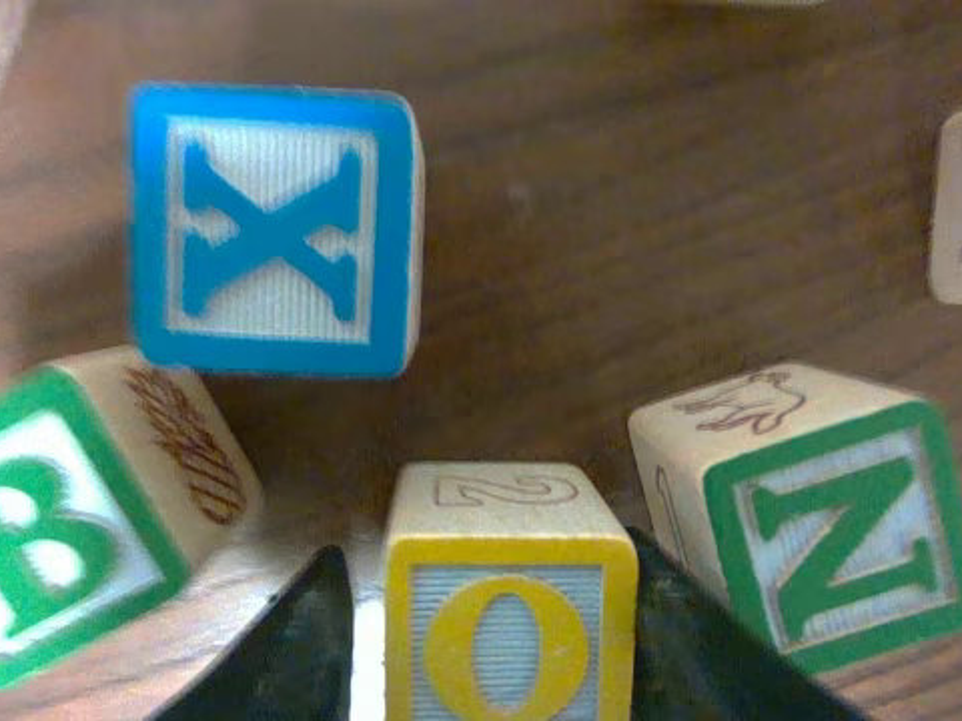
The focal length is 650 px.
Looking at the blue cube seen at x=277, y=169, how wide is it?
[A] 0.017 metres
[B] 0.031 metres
[B] 0.031 metres

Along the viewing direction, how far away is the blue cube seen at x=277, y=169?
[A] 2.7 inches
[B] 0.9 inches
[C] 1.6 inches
[A] 2.7 inches

